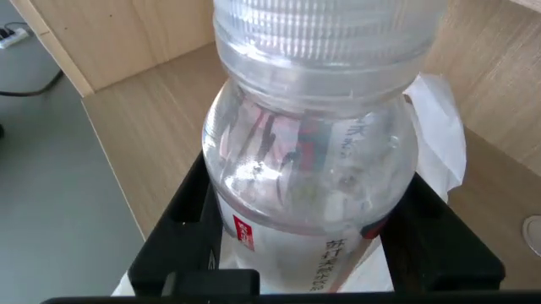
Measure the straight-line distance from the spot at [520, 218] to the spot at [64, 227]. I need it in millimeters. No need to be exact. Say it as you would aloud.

one thousand two hundred eighty-seven millimetres

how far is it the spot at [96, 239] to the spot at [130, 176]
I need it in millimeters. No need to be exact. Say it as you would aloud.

seven hundred ninety-one millimetres

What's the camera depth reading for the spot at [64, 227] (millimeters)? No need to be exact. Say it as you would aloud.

one thousand twenty-one millimetres

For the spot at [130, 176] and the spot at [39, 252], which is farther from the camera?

the spot at [39, 252]

